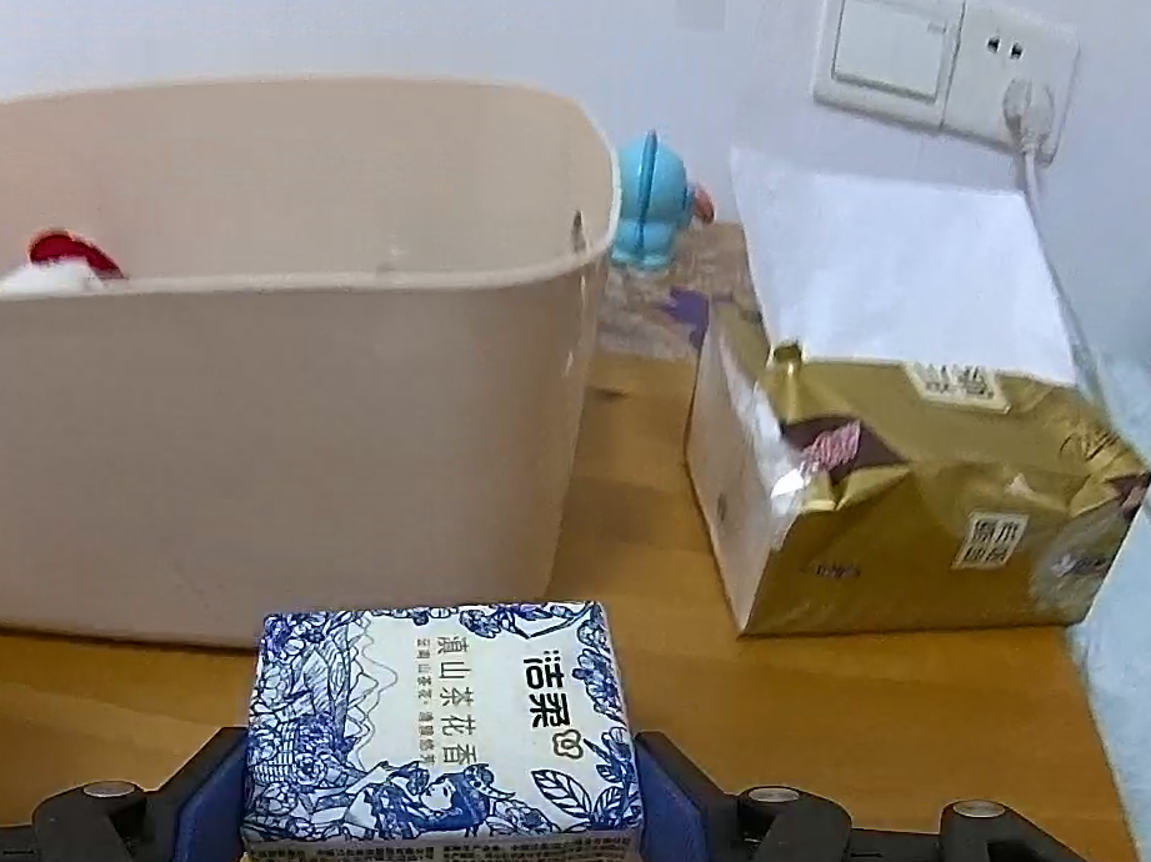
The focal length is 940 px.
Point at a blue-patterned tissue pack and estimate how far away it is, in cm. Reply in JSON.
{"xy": [443, 738], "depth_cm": 12.8}
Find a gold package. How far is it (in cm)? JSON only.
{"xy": [917, 495], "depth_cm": 22.6}
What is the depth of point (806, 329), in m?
0.26
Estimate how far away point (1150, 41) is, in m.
0.40
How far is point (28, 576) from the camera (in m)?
0.23
